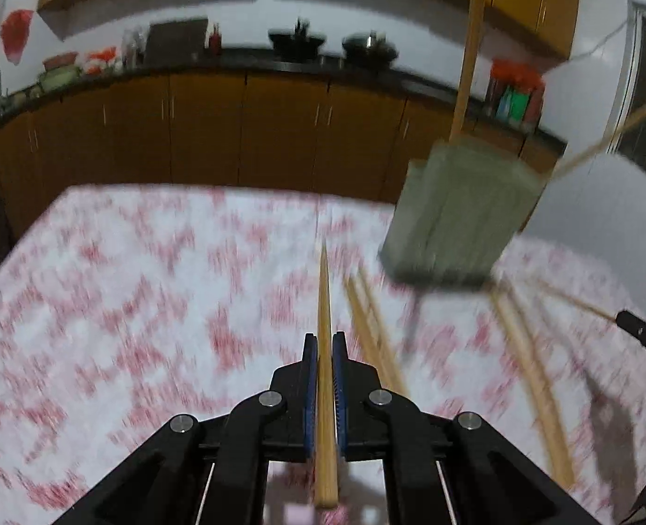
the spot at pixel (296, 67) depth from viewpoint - 106.7 centimeters
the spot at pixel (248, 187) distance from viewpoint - 145.1 centimeters
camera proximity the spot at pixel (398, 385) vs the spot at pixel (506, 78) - the spot at pixel (398, 385)
